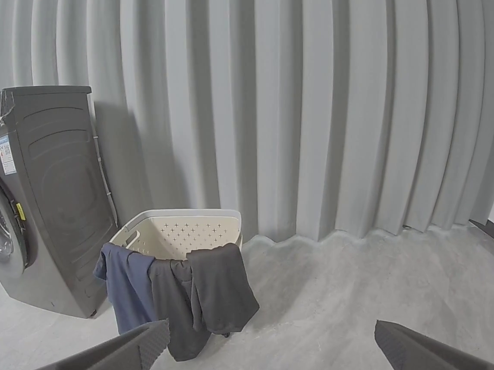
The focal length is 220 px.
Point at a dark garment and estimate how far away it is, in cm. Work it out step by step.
Pixel: (229, 304)
Opposite edges: (195, 291), (249, 286)
Span in pixels = sqrt((249 - 195)^2 + (291 - 286)^2) = 54 px
Real span ≈ 13.9 cm
Depth = focal length * real span / span in pixels = 220 * 13.9 / 54 = 56.6 cm
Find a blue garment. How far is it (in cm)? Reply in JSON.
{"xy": [123, 267], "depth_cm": 53.7}
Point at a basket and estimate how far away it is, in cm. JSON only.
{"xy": [160, 232], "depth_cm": 79.0}
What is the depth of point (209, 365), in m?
0.58
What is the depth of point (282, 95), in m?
0.86
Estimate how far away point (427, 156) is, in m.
1.02
